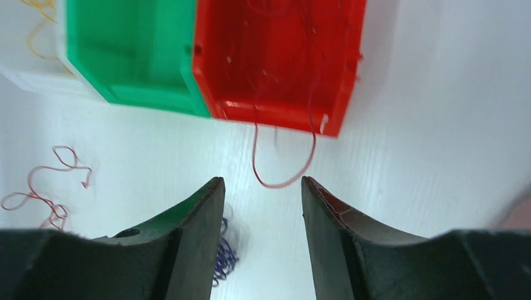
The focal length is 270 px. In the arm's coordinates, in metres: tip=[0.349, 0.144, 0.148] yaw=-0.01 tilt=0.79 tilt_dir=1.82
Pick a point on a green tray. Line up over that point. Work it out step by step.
Green tray: pixel (129, 35)
Where the gripper would land: (294, 151)
Error right in the image ~ -0.172 m
Error up in the image ~ 0.119 m
Image right, in the arm's axes = (cos(yaw), sin(yaw)) = (cos(-0.01), sin(-0.01)) = (1.000, -0.010)
Image up, in the arm's axes = (-sin(yaw), cos(yaw)) = (0.010, 1.000)
Move = error right * image right + error up * image up = -0.172 * (1.000, -0.010) + 0.119 * (0.010, 1.000) = (-0.171, 0.121) m
Target = tip + move = (0.349, 0.144) + (-0.171, 0.121) = (0.178, 0.265) m
Length of the move = sqrt((-0.171)**2 + 0.121**2) = 0.209 m
Already lined up (within 0.02 m)? 0.209 >= 0.02, so no
